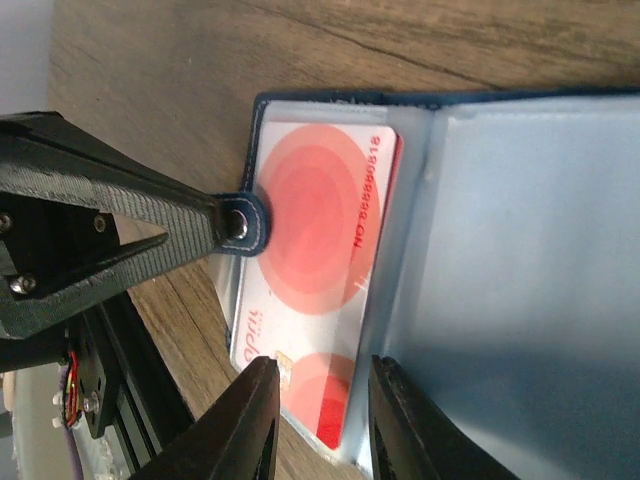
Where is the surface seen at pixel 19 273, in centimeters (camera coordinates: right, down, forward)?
(-9.4, 1.1, 12.2)

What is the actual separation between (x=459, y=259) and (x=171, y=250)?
8.8 cm

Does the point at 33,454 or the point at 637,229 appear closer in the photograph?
the point at 637,229

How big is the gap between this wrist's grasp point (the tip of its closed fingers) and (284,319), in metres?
0.029

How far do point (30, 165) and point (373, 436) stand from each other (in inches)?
4.59

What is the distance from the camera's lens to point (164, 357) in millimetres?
216

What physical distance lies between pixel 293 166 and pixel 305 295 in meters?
0.038

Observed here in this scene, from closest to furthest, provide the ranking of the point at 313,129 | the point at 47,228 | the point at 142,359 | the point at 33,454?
1. the point at 313,129
2. the point at 47,228
3. the point at 142,359
4. the point at 33,454

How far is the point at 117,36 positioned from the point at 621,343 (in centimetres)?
31.5

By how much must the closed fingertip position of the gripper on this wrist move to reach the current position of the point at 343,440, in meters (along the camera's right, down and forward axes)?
(0.005, 0.019, 0.008)

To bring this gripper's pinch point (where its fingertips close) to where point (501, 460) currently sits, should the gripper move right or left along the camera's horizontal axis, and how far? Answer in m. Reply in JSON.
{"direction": "right", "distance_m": 0.035}

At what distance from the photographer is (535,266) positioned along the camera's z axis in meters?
0.071

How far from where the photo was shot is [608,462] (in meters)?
0.066

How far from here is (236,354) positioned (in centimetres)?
14.3

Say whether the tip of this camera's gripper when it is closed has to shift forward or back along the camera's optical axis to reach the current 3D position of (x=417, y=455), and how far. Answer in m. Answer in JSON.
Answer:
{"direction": "back", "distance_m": 0.036}

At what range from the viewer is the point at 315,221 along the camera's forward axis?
10.8 centimetres

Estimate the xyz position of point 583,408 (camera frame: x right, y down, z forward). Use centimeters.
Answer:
(4.7, 3.0, 6.8)

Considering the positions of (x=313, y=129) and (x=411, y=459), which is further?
(x=313, y=129)

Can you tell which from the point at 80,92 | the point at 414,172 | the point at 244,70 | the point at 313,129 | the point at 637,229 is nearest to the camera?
the point at 637,229

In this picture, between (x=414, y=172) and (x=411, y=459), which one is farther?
(x=414, y=172)

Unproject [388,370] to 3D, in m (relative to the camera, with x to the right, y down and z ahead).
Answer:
(0.015, 0.028, 0.085)

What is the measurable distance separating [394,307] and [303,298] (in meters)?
0.030

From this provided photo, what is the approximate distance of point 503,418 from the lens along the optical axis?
77mm

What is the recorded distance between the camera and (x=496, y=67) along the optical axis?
8.4 centimetres

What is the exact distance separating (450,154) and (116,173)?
0.313ft

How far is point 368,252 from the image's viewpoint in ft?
0.312

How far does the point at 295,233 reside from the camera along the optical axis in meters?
0.115
